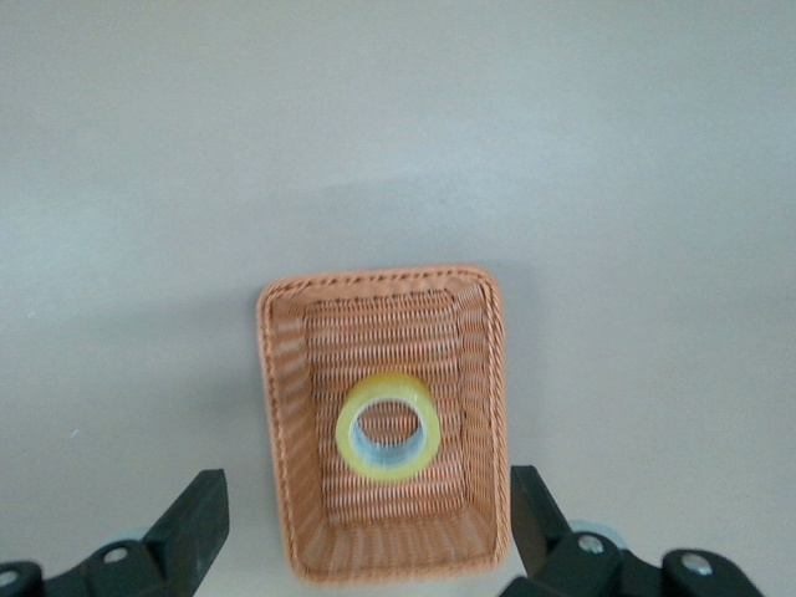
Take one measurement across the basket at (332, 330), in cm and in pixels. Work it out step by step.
Actual size ≈ 24.1 cm
Opposite edges: (271, 433), (503, 417)
Size in pixels = √((503 − 271)² + (433 − 417)²) = 233 px
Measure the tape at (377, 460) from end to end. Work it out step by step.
Actual size ≈ 11.9 cm
Opposite edges: (388, 372), (388, 480)
Size in pixels = 480 − 372 = 108 px
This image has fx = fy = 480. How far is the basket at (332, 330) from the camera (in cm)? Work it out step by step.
Depth = focal length × actual size ÷ size in pixels = 480 × 24.1 ÷ 233 = 49.6 cm
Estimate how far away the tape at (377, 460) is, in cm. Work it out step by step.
Depth = focal length × actual size ÷ size in pixels = 480 × 11.9 ÷ 108 = 52.9 cm
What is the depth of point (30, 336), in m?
0.540
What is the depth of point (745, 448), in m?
0.569
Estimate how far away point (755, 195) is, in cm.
52.3
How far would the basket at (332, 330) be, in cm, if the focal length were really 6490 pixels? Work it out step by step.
Depth = focal length × actual size ÷ size in pixels = 6490 × 24.1 ÷ 233 = 671.3 cm
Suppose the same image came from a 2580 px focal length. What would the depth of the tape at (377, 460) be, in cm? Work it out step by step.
Depth = focal length × actual size ÷ size in pixels = 2580 × 11.9 ÷ 108 = 284.3 cm
